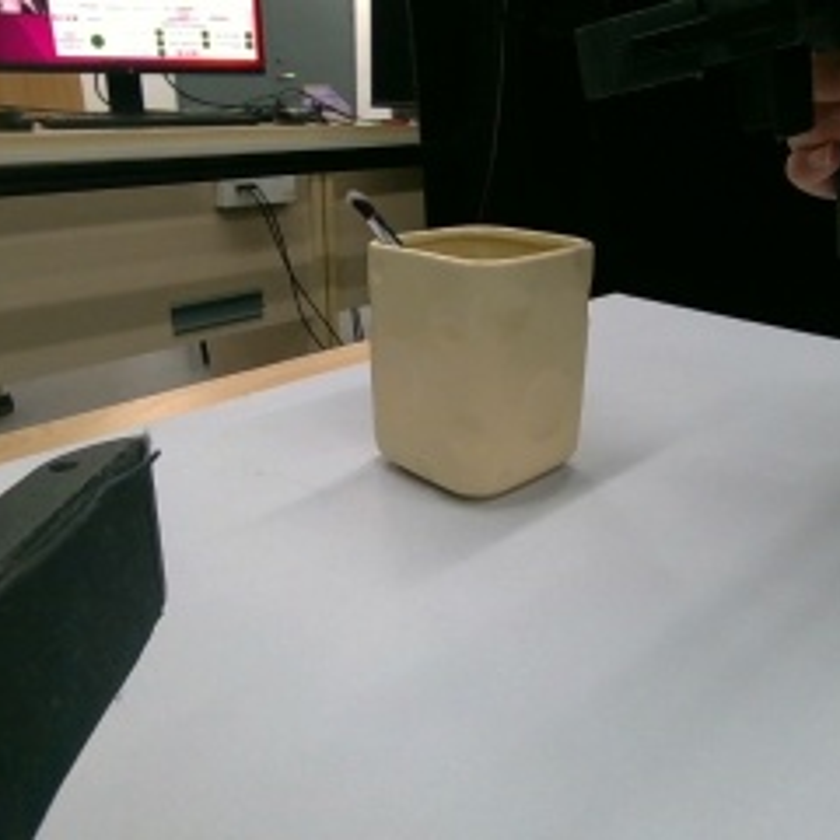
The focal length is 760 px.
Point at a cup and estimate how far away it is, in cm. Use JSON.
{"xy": [481, 358], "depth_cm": 31.2}
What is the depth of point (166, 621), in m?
0.265
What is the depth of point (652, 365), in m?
0.525
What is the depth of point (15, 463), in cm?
38.1
